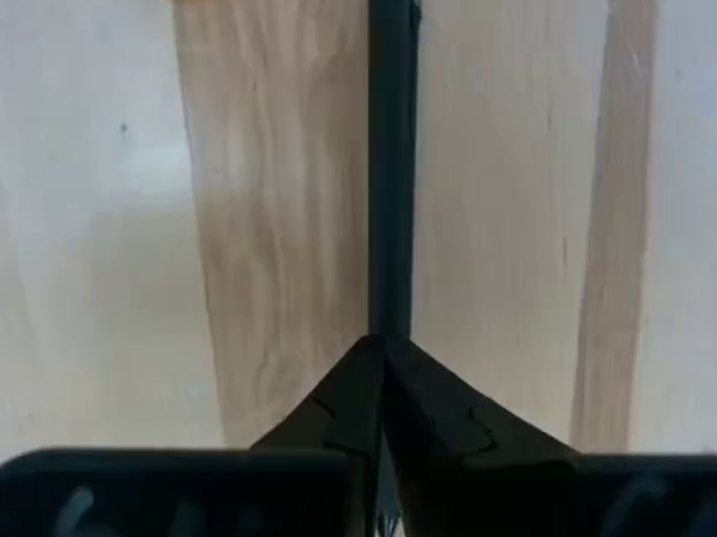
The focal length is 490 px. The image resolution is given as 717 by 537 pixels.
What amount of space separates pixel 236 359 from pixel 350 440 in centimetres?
6.5

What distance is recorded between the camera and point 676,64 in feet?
0.35

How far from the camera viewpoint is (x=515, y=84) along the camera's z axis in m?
0.11

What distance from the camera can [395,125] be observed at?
0.343ft

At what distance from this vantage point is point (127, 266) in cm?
11.2

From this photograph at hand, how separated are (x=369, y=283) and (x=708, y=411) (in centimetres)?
9.7

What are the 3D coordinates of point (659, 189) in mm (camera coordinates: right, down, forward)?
(68, -18, 114)

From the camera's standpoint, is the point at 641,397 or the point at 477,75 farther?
the point at 641,397

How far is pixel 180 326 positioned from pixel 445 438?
0.08 m

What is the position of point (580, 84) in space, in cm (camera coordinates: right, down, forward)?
(4.7, -3.9, 10.6)

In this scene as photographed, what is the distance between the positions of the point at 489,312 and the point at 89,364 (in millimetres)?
99

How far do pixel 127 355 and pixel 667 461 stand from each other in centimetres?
11.4

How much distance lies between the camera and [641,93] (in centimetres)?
10.8

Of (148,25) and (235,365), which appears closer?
(148,25)

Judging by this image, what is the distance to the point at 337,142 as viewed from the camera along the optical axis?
0.350 feet

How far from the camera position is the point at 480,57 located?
0.341 ft

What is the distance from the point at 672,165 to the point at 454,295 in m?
0.06

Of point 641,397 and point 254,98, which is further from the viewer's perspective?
point 641,397

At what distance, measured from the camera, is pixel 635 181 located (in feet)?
0.37

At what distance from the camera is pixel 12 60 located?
9.9 cm

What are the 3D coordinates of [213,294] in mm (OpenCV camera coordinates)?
(-34, 6, 115)
